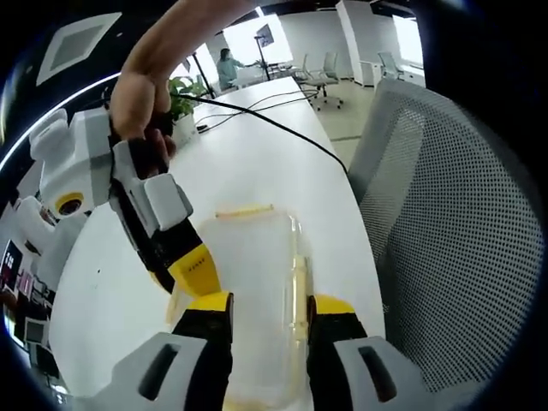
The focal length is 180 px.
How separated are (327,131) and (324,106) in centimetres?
104.1

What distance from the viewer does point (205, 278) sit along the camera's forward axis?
0.331 ft

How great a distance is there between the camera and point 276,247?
0.743 feet

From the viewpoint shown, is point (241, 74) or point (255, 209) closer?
point (255, 209)

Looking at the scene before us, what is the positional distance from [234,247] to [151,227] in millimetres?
166

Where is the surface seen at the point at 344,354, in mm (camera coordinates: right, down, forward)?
(27, 53, 47)

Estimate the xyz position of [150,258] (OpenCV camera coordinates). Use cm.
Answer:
(-11.2, 4.3, 13.7)

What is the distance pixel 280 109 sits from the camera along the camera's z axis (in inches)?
24.09

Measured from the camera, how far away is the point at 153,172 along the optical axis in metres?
0.096

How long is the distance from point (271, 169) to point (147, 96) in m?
0.270

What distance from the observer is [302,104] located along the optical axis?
60.0cm

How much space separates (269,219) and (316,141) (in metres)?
0.228

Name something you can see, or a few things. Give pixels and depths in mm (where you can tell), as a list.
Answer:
- yellow latch (243, 210): 287 mm
- white table (256, 146): 430 mm
- clear plastic container (256, 282)
- plant (181, 98)
- black cable (276, 123)
- grey mesh chair (462, 214)

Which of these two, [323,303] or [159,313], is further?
[159,313]

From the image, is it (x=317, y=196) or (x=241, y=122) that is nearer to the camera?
(x=317, y=196)

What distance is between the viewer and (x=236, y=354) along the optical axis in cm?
14.5

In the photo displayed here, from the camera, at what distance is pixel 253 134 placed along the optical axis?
49.6 centimetres

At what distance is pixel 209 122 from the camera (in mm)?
776
